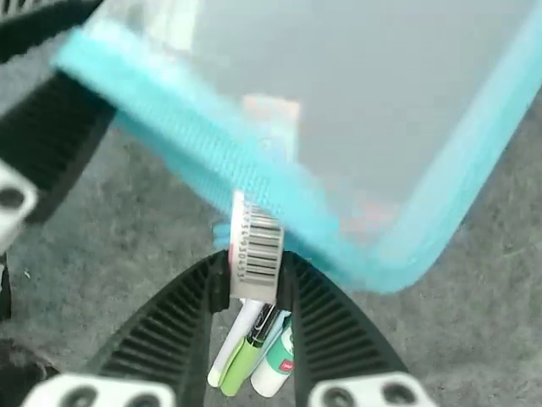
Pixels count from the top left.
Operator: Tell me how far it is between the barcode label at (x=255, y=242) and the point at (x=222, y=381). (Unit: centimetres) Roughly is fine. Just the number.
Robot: 17
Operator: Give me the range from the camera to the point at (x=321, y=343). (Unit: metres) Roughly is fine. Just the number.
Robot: 0.09
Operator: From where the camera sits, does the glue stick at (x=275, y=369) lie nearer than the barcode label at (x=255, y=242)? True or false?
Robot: False.
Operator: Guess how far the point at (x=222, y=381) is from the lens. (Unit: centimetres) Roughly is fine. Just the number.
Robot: 25
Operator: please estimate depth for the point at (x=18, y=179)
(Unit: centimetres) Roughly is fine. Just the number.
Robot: 10
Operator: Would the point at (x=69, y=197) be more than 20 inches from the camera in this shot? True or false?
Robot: False.
